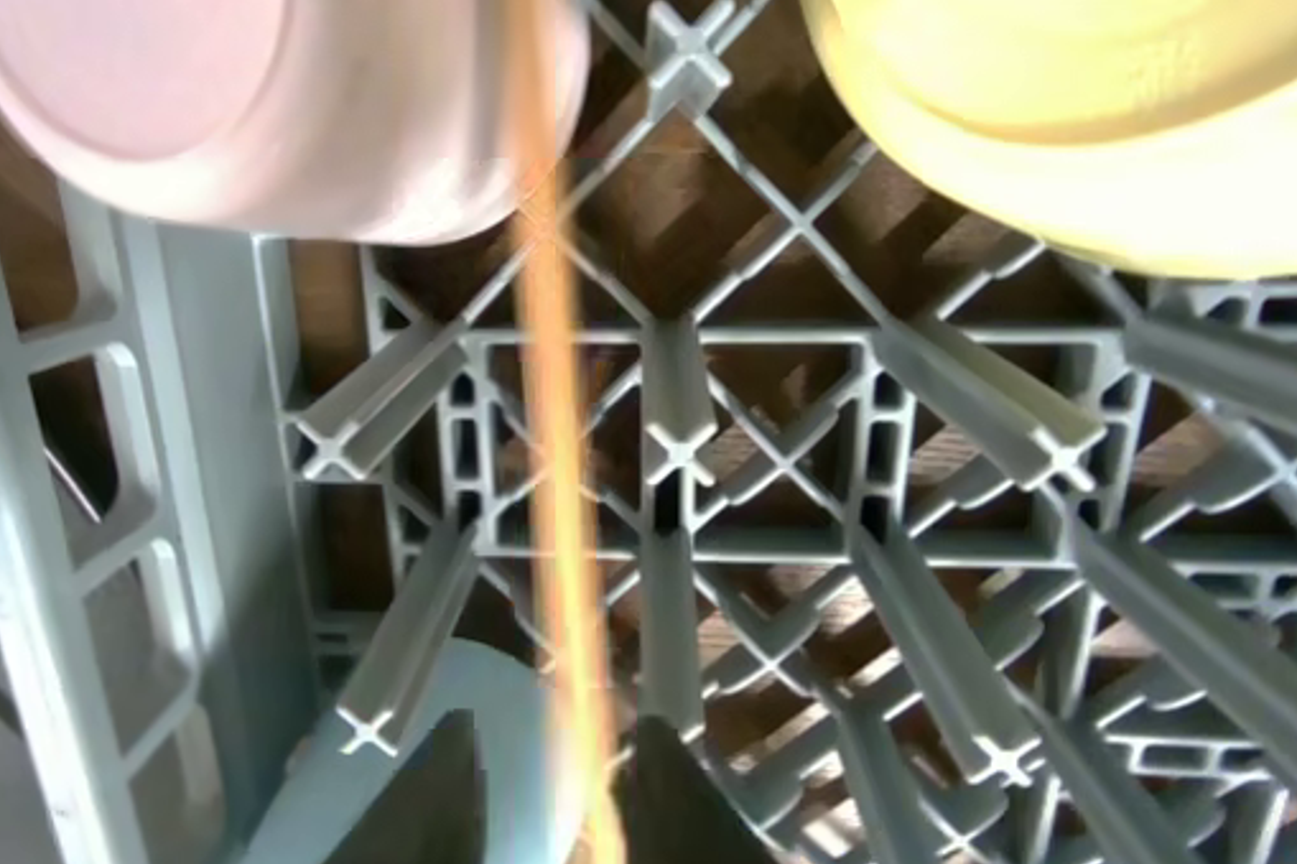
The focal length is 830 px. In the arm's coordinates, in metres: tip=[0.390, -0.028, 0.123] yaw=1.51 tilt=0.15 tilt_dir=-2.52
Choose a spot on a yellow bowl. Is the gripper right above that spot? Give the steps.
Yellow bowl: pixel (1117, 123)
Where the gripper would land: (594, 448)
Offset right in the image: about 0.064 m
Offset up in the image: about 0.070 m
Image right, in the arm's axes = (cos(yaw), sin(yaw)) = (cos(1.51), sin(1.51)) = (0.061, 0.998)
Image up, in the arm's axes = (-sin(yaw), cos(yaw)) = (-0.998, 0.061)
Move = offset right * image right + offset up * image up = 0.064 * (0.061, 0.998) + 0.070 * (-0.998, 0.061) = (-0.066, 0.068) m
Goal = tip + move = (0.390, -0.028) + (-0.066, 0.068) = (0.324, 0.040) m
Length of the move = sqrt((-0.066)^2 + 0.068^2) = 0.095 m
Lined up (within 0.02 m)? 0.095 >= 0.02, so no
